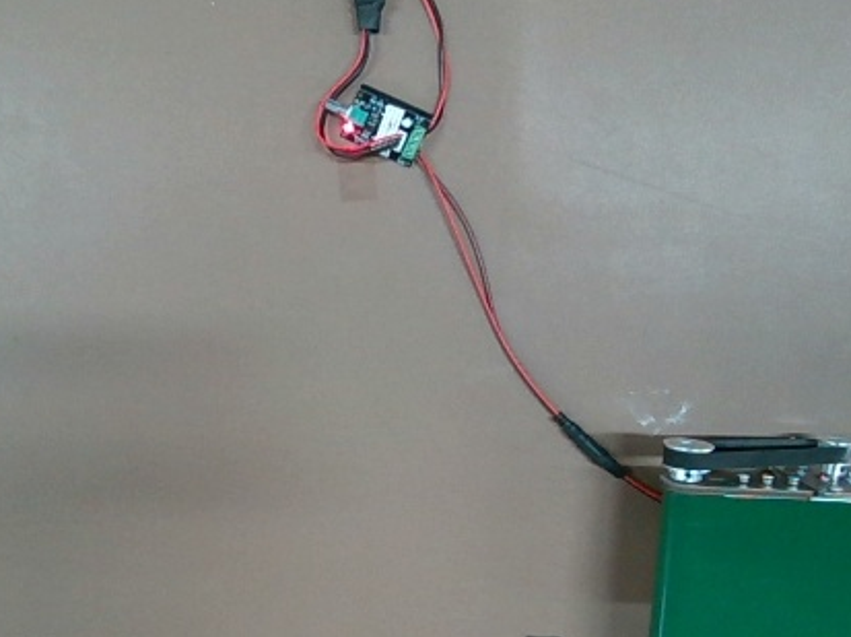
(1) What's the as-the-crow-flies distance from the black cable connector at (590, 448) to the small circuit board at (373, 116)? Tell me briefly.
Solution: It comes to 25.4 cm.
